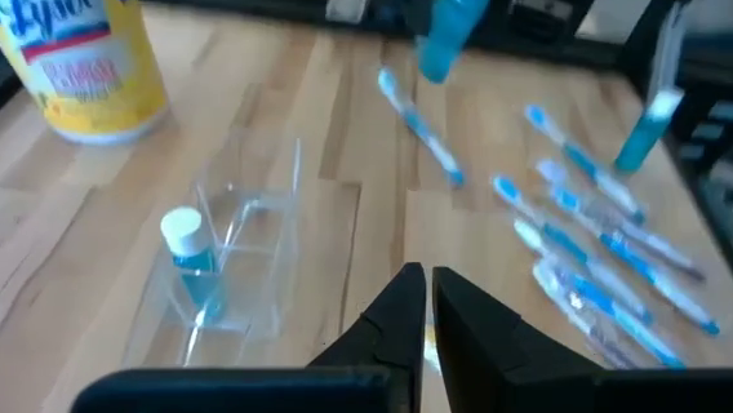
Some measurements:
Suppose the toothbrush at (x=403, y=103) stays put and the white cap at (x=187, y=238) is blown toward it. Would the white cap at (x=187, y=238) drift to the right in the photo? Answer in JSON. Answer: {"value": "yes"}
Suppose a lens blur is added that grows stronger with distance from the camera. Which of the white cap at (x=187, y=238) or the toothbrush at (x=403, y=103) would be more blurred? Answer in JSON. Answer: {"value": "the toothbrush"}
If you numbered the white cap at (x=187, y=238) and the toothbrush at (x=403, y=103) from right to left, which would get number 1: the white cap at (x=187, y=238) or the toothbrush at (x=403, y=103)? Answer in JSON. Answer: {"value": "the toothbrush"}
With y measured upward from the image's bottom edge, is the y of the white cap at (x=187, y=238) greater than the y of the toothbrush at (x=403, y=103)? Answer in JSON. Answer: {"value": "no"}
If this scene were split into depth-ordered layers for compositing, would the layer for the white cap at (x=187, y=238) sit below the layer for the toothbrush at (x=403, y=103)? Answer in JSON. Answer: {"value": "no"}
